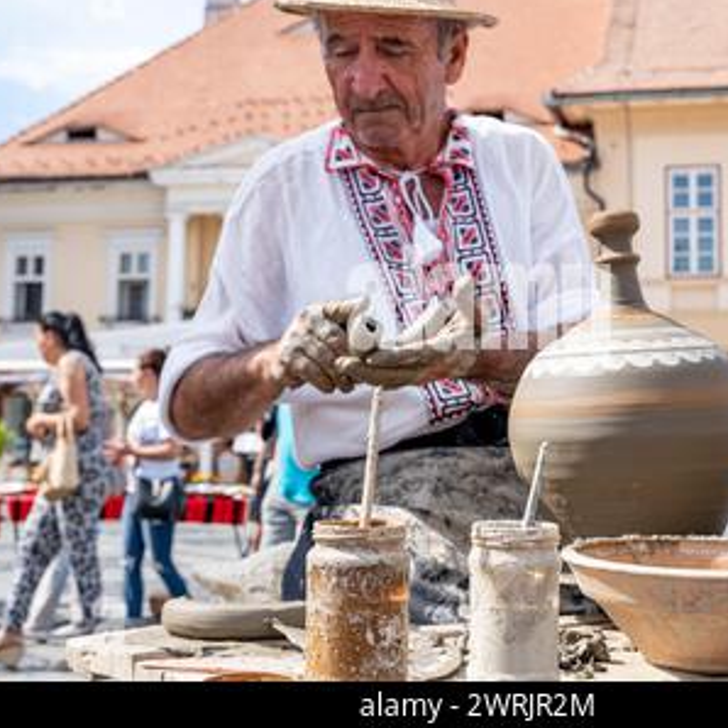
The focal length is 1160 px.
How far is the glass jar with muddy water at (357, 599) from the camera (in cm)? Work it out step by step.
Edges: (357, 521), (357, 681)
Actual size ~ 16.2 cm
Size in pixels = 681 - 521 = 160 px
Depth = focal length * actual size / size in pixels = 1160 * 16.2 / 160 = 117.5 cm
